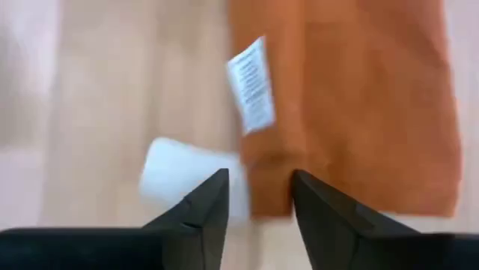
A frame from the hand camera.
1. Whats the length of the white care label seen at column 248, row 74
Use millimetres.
46 millimetres
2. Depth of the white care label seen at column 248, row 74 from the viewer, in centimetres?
13.2 centimetres
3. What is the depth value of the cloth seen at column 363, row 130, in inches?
5.6 inches
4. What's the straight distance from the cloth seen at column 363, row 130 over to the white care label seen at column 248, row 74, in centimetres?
7.5 centimetres
